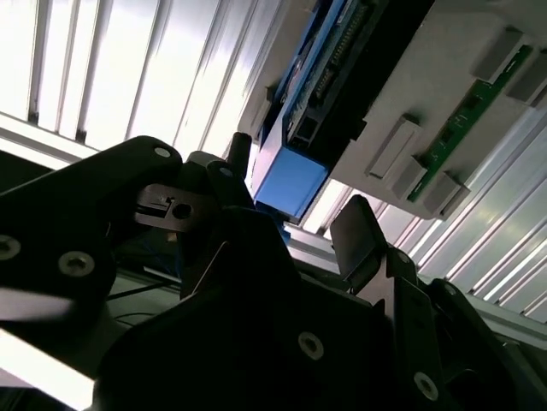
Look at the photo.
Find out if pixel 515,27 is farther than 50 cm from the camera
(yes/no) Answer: No
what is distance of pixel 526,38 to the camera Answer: About 0.226 m from the camera.
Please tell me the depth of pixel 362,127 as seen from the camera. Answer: About 0.129 m.
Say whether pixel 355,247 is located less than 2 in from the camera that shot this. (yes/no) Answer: No
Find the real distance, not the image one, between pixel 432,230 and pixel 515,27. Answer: Roughly 0.184 m in a straight line.
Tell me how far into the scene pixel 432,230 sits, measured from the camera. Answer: Somewhere near 0.341 m.
